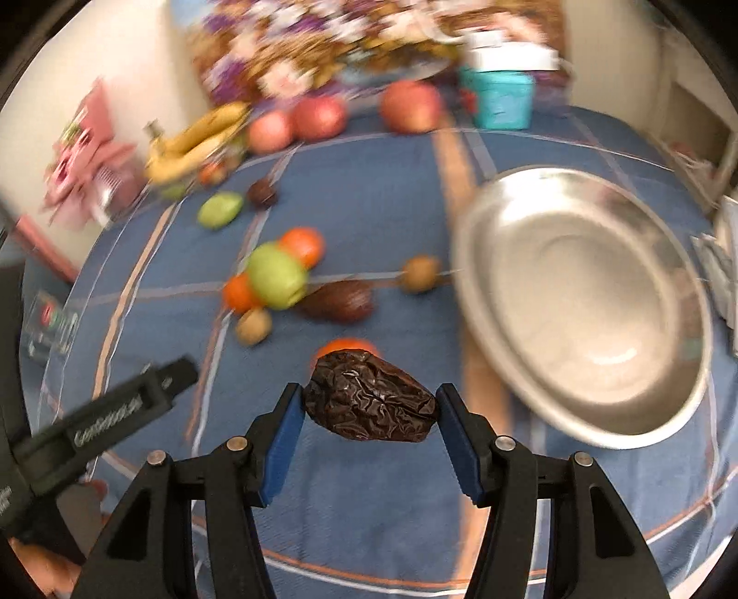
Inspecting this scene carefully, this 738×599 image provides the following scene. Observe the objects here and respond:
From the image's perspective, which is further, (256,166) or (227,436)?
(256,166)

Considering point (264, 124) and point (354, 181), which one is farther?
point (264, 124)

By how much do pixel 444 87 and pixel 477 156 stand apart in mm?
172

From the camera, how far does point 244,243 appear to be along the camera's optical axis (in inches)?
10.43

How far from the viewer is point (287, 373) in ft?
0.623

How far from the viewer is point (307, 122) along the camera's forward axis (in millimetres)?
306

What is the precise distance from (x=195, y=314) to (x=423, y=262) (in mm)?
212

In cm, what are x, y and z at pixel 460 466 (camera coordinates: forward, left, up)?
(7.8, -3.0, -4.8)

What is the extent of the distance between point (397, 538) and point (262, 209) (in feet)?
1.062

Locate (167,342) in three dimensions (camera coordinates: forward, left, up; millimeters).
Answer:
(230, 199, -26)

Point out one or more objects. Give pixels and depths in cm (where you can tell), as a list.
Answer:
- dark wrinkled fruit (369, 406): 9.9 cm
- orange (343, 346)
- empty metal bowl (581, 300): 16.5 cm

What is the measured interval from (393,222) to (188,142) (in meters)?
0.373

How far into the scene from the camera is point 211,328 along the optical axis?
0.223m

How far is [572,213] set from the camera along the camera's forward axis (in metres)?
0.196

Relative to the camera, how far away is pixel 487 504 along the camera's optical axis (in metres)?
0.060

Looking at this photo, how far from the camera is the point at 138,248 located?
13.40 inches

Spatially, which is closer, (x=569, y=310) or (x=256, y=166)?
(x=569, y=310)

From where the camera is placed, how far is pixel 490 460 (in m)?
0.068
